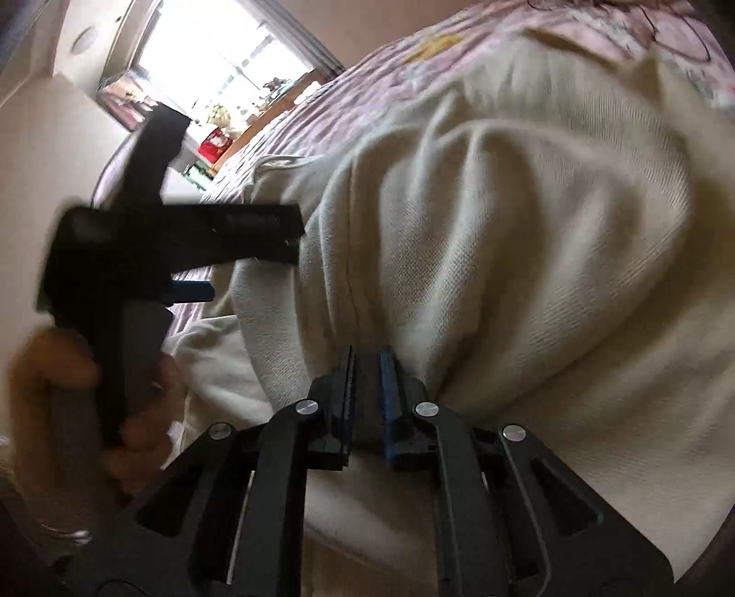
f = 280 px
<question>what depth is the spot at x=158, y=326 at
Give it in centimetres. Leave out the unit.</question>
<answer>11.3</answer>
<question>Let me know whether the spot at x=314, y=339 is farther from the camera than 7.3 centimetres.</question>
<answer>yes</answer>
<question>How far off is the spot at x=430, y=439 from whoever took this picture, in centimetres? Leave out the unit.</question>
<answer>7.0</answer>
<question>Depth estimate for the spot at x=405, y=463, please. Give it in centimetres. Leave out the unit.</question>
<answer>6.7</answer>
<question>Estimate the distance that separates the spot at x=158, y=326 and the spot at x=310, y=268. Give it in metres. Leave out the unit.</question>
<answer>0.086</answer>
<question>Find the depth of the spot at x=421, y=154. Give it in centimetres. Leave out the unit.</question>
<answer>13.4</answer>
